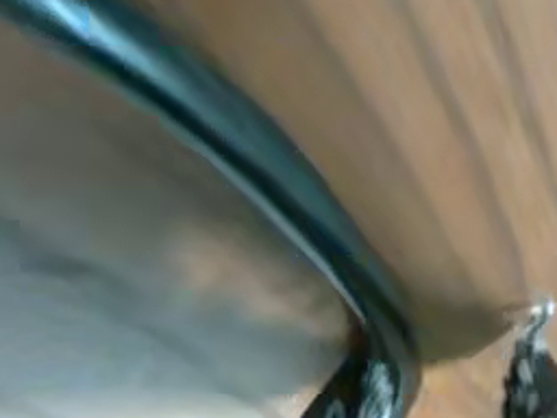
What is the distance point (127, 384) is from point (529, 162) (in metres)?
0.063

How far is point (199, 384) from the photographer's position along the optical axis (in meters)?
0.100

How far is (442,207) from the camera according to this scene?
6.4cm

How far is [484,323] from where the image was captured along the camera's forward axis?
0.296 feet

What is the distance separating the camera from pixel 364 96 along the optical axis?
0.051 metres

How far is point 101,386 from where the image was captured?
0.098 metres

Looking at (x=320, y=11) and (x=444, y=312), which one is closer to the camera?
(x=320, y=11)

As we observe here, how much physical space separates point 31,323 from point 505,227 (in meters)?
0.050

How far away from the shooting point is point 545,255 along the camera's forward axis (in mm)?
75

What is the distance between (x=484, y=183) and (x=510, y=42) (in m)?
0.018

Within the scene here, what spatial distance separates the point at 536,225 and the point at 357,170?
2.2cm

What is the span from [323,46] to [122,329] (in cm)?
4.8

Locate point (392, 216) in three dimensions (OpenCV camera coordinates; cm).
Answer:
(1.1, 0.1, 6.5)

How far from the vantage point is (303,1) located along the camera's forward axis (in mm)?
44

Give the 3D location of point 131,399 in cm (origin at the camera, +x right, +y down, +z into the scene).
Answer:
(-1.9, 2.6, 10.5)

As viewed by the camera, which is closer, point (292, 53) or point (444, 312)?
point (292, 53)

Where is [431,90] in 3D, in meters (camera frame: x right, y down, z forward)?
(0.011, -0.009, 0.050)

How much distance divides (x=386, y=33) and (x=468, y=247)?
0.033 meters

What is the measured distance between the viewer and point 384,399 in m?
0.094

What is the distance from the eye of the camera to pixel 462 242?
2.77 inches
